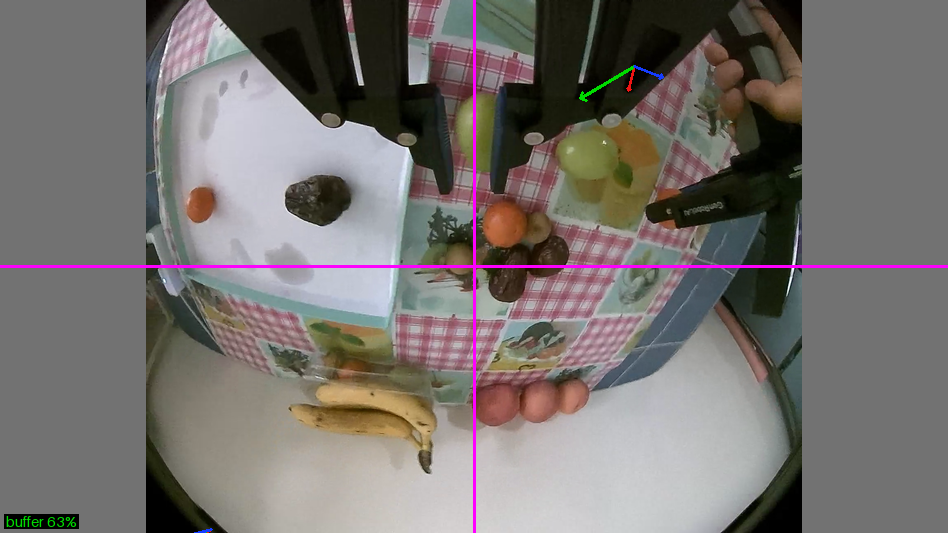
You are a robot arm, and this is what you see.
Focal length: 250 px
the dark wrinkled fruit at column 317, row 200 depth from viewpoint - 142 millimeters
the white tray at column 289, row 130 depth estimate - 137 millimeters
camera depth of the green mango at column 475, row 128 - 124 millimeters
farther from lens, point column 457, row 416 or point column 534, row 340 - point column 457, row 416
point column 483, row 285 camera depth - 246 millimeters
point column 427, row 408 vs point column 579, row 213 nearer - point column 579, row 213
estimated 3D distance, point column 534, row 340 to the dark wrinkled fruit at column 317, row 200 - 286 millimeters
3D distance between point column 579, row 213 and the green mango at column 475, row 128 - 137 millimeters
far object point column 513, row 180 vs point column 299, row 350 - point column 299, row 350
